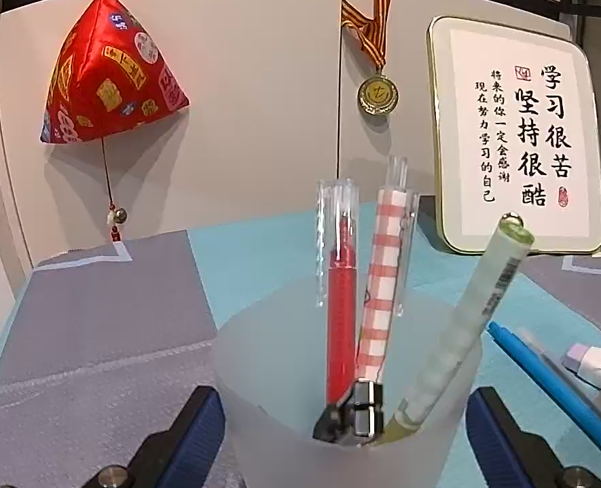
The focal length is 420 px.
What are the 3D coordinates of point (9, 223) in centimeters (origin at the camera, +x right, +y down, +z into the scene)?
(-44.9, -4.3, 52.5)

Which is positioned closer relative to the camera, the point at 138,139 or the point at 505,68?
the point at 505,68

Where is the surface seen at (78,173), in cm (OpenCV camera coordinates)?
(-32.7, -10.9, 54.5)

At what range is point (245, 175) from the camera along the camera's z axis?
2.053 ft

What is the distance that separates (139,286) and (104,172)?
31.3cm

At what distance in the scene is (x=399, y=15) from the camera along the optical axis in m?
0.581

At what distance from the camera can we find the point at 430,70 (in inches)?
14.22

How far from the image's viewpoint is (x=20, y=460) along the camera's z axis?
16.2 centimetres

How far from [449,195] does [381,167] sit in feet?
1.113

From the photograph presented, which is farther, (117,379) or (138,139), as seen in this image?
(138,139)

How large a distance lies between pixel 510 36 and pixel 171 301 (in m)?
0.407

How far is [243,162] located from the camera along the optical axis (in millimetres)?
617

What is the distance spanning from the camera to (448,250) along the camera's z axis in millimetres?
366

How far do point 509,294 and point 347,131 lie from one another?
0.420m

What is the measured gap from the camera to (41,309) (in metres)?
0.294

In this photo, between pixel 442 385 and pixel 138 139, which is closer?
pixel 442 385

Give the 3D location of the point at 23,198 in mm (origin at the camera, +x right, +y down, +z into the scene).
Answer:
(-422, -79, 529)

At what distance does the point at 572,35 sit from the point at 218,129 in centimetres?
75.0

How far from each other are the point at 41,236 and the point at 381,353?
62.0cm

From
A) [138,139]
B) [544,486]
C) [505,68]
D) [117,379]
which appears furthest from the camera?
[138,139]

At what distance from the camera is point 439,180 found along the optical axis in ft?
1.175

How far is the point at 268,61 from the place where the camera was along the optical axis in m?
0.563

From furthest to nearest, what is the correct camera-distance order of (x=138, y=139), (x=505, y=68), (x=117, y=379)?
(x=138, y=139), (x=505, y=68), (x=117, y=379)
